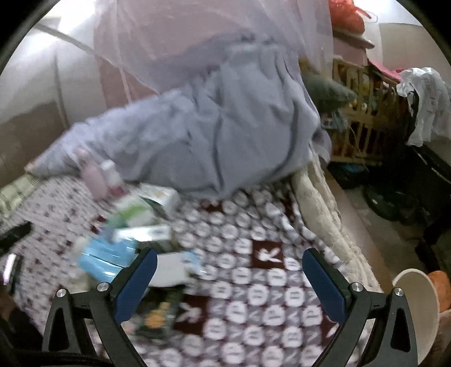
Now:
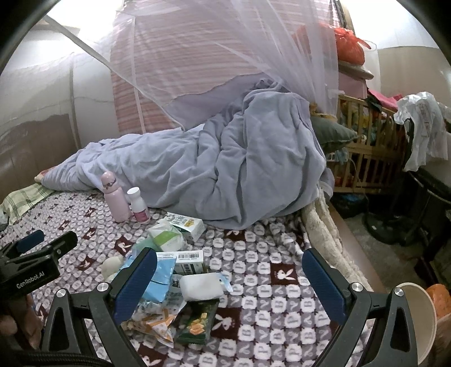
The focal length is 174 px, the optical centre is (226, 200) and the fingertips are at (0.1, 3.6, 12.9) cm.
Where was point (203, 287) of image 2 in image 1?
[169, 272]
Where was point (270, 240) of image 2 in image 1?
[253, 212]
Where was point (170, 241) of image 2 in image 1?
[136, 215]
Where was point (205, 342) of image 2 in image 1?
[166, 337]
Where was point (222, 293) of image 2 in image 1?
[190, 278]
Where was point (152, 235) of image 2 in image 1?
[119, 210]
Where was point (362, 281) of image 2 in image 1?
[365, 269]
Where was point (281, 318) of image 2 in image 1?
[259, 313]
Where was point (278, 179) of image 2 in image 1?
[259, 138]
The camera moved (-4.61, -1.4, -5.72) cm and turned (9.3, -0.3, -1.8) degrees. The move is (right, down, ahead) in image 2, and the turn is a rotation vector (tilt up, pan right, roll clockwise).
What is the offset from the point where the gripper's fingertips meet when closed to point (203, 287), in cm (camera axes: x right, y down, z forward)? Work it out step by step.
Match in image 1: (169, 272)
Lens distortion: too large to triangulate
Depth by eye ≈ 23.1 cm
Right of the camera ≈ -3.5 cm
Down from the camera ≈ 12.9 cm
From the fingertips = (right, down, depth) - fingertips = (-3.5, 12.9, 23.1) - (0.1, 3.6, 12.9) = (-3.6, 9.3, 10.2) cm
Between the fingers? no
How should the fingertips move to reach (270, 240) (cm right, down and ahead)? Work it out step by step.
Match in image 1: (253, 212)
Lens distortion: too large to triangulate
Depth by eye ≈ 36.9 cm
Right of the camera ≈ 9.7 cm
Down from the camera ≈ 8.9 cm
From the fingertips = (right, down, depth) - fingertips = (9.7, 8.9, 36.9) - (0.1, 3.6, 12.9) = (9.6, 5.3, 24.0) cm
Between the fingers? no
